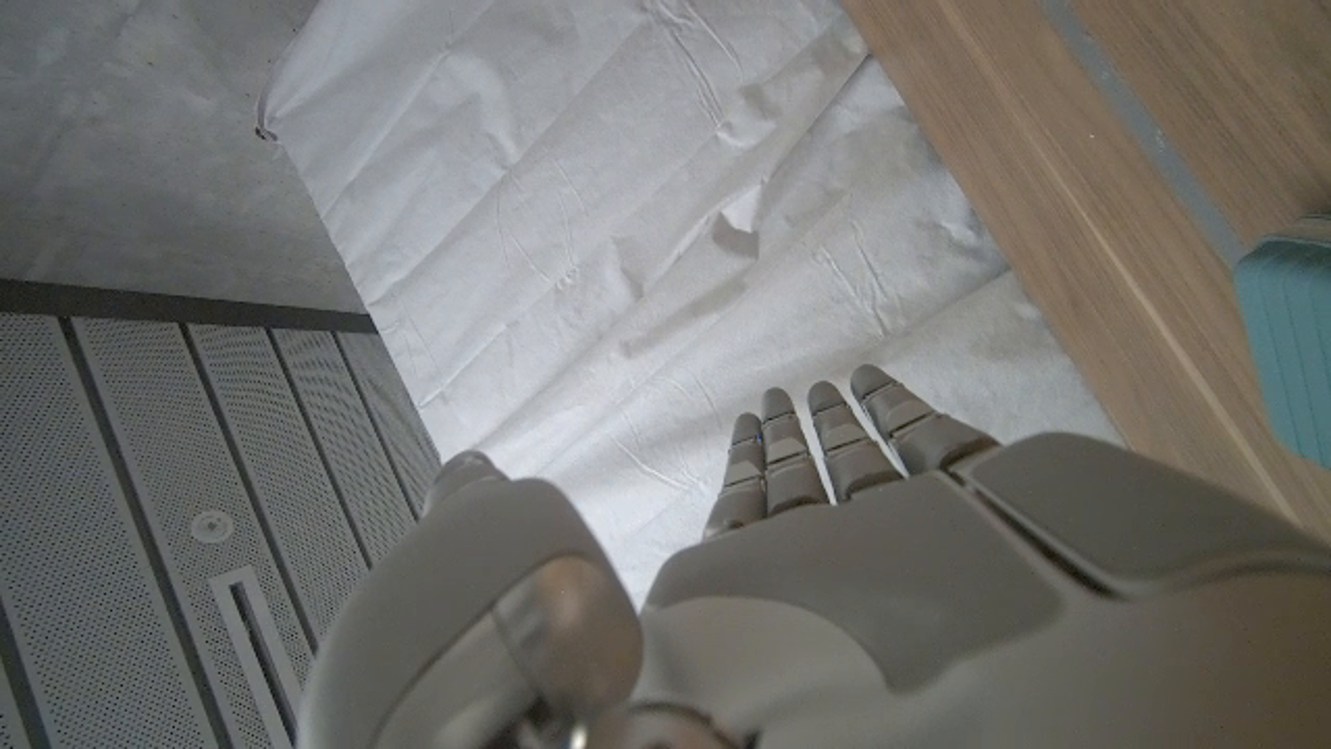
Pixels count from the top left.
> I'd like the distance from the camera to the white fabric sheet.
723 mm.
